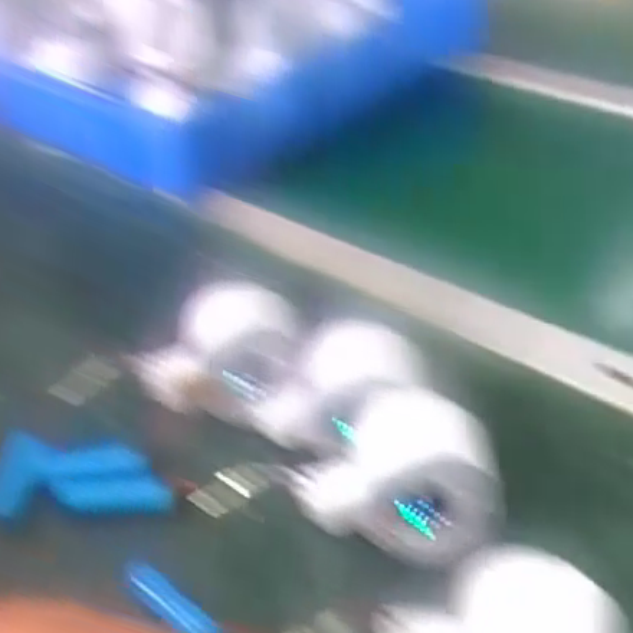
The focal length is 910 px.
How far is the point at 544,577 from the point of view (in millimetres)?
335

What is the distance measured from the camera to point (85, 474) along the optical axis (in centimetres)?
45.2

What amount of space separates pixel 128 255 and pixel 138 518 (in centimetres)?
24.0

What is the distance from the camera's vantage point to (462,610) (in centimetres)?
34.8

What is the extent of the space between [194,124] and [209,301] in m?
0.23

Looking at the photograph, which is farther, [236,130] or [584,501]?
[236,130]

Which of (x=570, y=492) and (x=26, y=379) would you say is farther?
(x=26, y=379)

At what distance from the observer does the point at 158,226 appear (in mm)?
640

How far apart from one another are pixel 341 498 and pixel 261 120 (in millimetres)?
363

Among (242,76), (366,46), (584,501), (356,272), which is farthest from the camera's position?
(366,46)

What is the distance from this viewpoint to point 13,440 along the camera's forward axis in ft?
1.53

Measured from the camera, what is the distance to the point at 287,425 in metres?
0.46

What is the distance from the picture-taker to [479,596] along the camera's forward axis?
0.34 meters

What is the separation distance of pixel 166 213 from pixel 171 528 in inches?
11.11

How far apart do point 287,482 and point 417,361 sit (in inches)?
3.80

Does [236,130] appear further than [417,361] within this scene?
Yes

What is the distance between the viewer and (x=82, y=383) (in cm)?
45.7

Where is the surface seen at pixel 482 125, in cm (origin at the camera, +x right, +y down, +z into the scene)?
(16.2, -18.6, 89.1)

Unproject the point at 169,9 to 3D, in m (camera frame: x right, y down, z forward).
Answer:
(-0.110, -0.229, 0.696)

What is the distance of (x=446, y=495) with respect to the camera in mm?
387

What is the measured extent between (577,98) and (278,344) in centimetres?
45.5

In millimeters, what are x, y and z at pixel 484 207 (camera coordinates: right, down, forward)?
(180, -116, 977)

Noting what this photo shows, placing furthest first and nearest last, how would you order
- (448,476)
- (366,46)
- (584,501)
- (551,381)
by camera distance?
1. (366,46)
2. (551,381)
3. (584,501)
4. (448,476)
